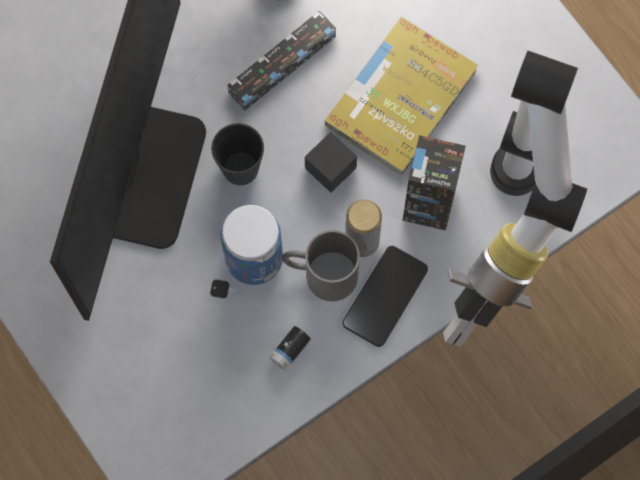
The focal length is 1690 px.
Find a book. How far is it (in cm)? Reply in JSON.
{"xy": [401, 95], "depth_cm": 263.4}
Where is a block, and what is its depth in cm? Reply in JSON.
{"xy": [330, 162], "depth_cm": 256.8}
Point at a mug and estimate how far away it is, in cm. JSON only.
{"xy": [329, 264], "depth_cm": 257.8}
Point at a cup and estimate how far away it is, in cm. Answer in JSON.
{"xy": [238, 152], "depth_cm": 262.8}
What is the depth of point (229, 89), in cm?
263.5
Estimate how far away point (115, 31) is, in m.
2.691
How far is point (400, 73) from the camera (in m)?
2.644
